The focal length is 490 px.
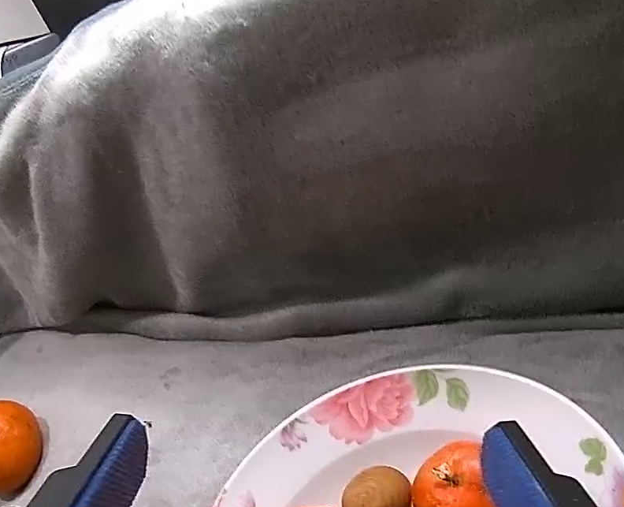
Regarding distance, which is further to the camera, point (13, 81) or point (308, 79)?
point (13, 81)

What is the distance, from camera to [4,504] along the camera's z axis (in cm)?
27.8

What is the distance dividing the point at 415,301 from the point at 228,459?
0.444 feet

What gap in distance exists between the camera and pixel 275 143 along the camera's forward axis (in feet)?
0.685

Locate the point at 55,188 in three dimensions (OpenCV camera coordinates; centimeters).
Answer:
(-16.1, -4.4, 27.4)

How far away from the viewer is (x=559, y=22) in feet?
0.466

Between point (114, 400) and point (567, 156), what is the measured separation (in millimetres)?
319

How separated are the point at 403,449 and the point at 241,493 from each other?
7.5cm

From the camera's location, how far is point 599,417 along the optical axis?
0.181m

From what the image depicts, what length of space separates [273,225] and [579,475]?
181 mm

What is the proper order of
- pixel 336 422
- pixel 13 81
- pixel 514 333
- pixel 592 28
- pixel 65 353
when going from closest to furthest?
pixel 592 28
pixel 336 422
pixel 514 333
pixel 13 81
pixel 65 353

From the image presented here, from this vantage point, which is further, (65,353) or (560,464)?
(65,353)

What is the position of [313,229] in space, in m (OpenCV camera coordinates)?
(0.001, -0.012, 0.241)

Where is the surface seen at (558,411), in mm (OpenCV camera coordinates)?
(97, 60, 166)

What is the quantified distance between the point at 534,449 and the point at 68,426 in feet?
1.093

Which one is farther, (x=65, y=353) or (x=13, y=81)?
(x=65, y=353)

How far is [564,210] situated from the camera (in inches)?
7.69

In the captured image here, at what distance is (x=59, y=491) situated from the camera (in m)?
0.077

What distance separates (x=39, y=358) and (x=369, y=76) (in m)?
0.392

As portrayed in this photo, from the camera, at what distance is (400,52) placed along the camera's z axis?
6.73 inches

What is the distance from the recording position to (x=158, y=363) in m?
0.328

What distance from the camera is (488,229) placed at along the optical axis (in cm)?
21.8

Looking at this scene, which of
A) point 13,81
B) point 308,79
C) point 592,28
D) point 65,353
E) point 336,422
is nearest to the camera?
point 592,28
